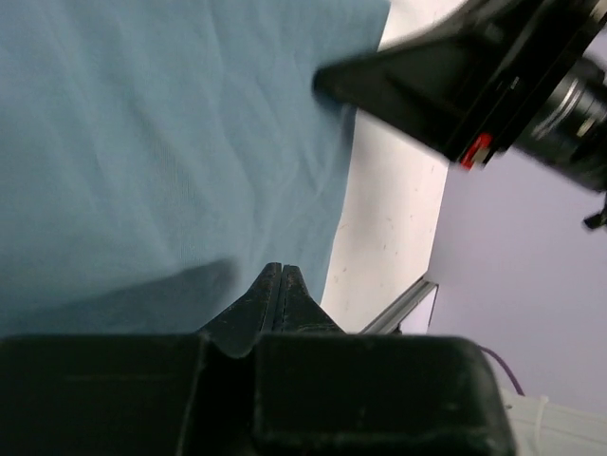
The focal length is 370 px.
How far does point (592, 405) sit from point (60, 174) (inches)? about 32.1 in
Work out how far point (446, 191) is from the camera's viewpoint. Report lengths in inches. about 26.6 in
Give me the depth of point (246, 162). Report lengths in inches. about 7.2 in
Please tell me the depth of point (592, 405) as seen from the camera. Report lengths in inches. about 24.2 in
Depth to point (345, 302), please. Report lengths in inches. about 16.1 in
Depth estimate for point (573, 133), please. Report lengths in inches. about 8.3 in
